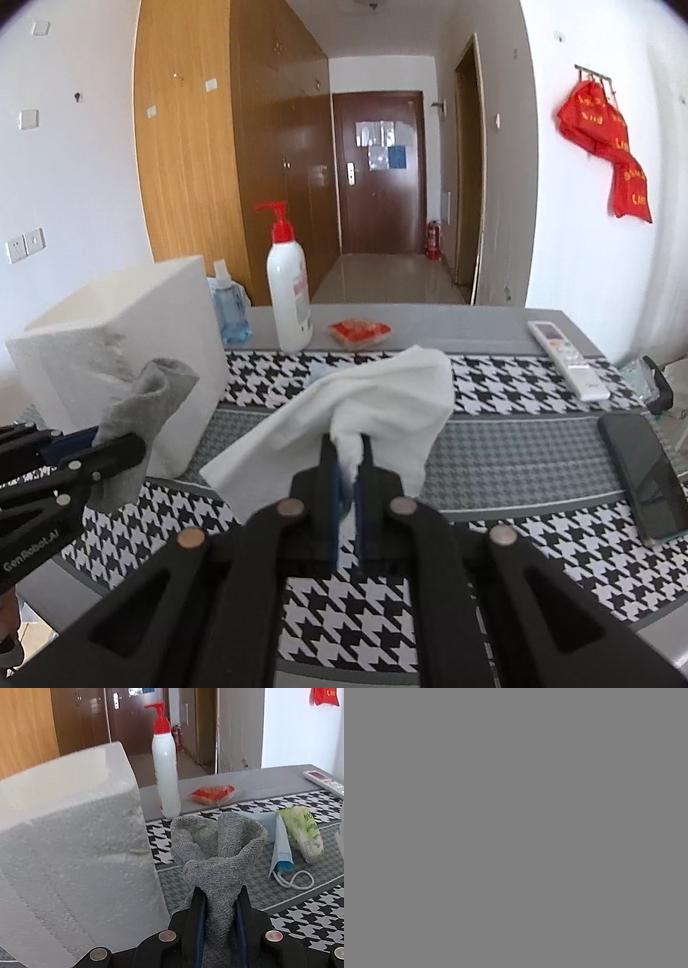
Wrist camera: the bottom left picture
What distance is there between the grey knitted sock at pixel (221, 858) and the white foam open-topped box at pixel (60, 850), in centimeters? Don't use digits.
Nine centimetres.
Tell me the distance from the camera to the white foam open-topped box at pixel (60, 850). (in centimeters) Don't use digits.
Thirteen centimetres.
How big is the depth gap between the surface at (89, 704) and the grey knitted sock at pixel (221, 858), in centimeters? Don't use digits.
One hundred ninety-eight centimetres.
Could you tell me how far apart the surface at (178, 953) and the surface at (45, 923) really are, in centimeters? Don't use digits.
Thirteen centimetres.
